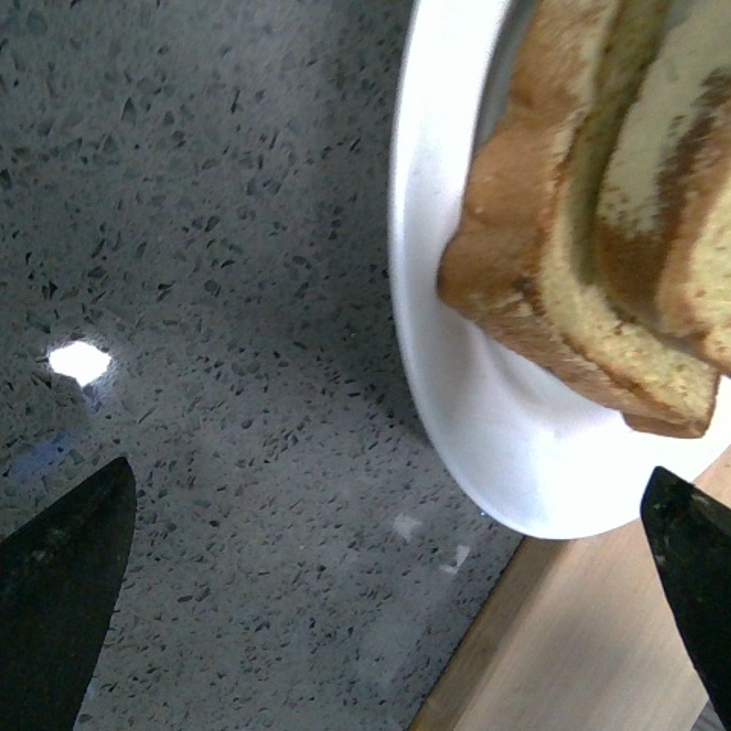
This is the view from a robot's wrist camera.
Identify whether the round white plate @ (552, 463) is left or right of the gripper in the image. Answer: right
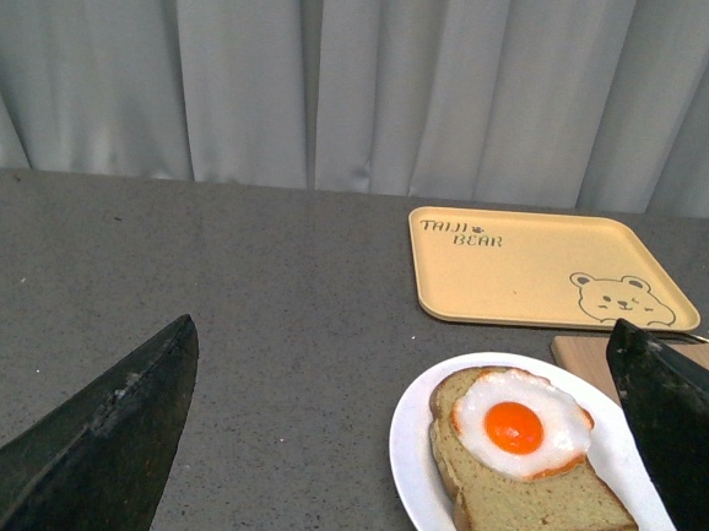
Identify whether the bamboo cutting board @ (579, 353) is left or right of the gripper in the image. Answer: right
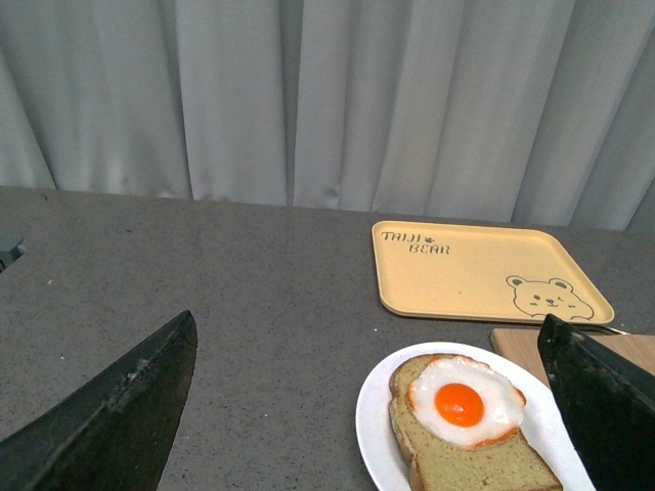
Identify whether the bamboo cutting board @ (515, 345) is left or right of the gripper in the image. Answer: right
